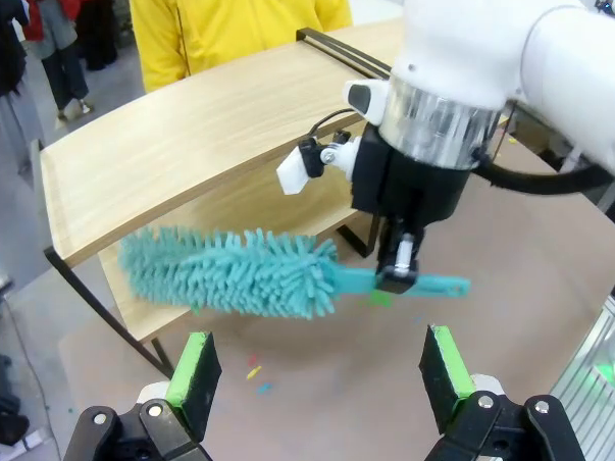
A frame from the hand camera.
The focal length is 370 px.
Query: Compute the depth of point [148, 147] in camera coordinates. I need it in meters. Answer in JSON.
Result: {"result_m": 0.362}
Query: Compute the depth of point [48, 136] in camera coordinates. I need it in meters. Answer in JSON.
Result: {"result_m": 2.232}
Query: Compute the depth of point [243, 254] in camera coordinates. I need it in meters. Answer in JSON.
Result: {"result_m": 0.396}
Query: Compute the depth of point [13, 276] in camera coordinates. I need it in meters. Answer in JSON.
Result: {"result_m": 1.602}
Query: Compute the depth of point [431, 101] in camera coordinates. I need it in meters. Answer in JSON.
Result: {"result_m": 0.220}
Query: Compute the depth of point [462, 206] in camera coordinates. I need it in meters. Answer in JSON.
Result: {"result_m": 0.756}
